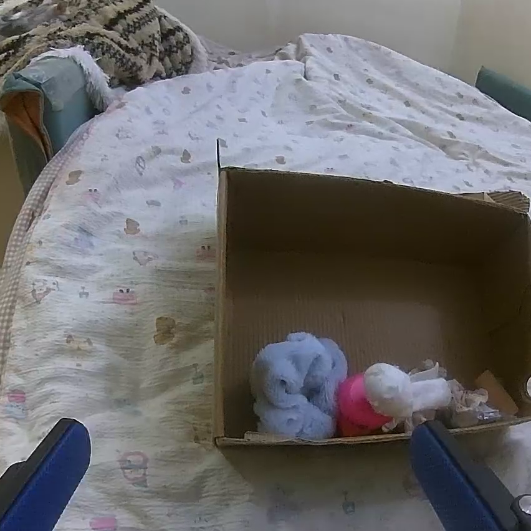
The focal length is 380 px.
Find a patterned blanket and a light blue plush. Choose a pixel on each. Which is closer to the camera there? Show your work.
Patterned blanket: pixel (68, 42), depth ~ 48.7 cm
Light blue plush: pixel (299, 387), depth ~ 23.9 cm
Comparison: 23.9 < 48.7
Closer to the camera: light blue plush
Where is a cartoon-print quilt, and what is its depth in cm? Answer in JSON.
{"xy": [156, 334], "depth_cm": 33.3}
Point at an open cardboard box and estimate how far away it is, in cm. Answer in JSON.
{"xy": [380, 235], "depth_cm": 32.8}
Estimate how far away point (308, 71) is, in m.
1.018
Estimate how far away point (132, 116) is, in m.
0.553
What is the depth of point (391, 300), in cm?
34.5
